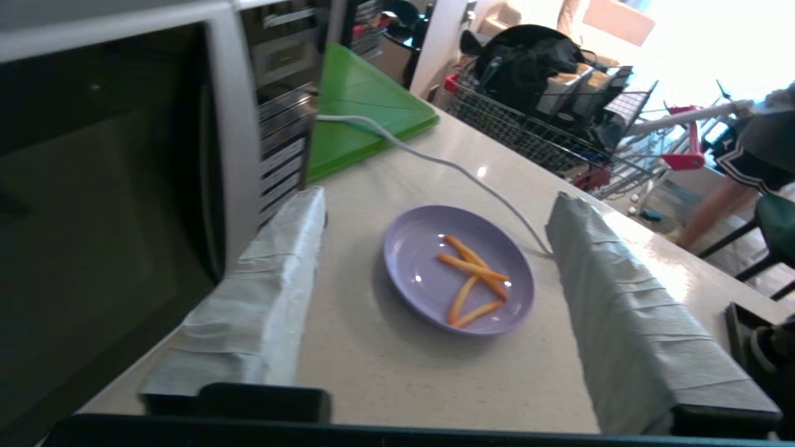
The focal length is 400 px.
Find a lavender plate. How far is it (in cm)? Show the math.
Pixel: (429, 281)
Edge pixels: (394, 221), (522, 319)
Size in the image = √((522 − 394)² + (319 − 221)²) = 161 px
Real size ≈ 19.2 cm
Distance = focal length × real size / size in the image = 400 × 19.2 / 161 = 47.7 cm
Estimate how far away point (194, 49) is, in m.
0.202
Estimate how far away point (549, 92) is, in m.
1.075
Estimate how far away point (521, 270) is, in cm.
52.1
